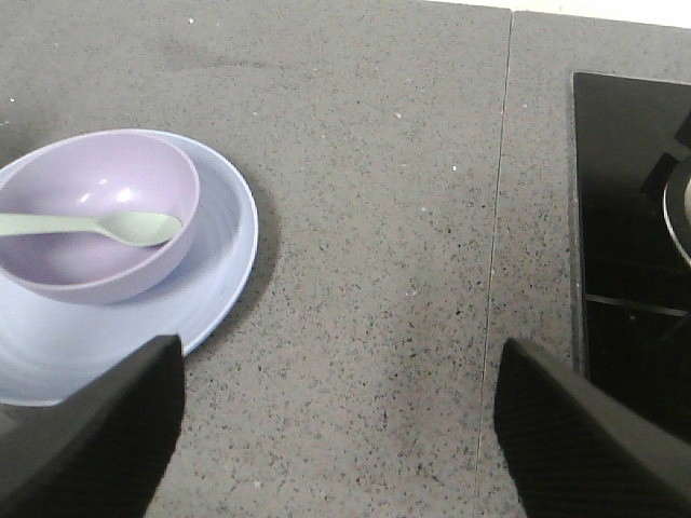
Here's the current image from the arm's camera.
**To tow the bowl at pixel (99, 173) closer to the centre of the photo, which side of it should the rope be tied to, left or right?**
Right

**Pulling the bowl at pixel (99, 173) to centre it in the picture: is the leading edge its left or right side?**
Right

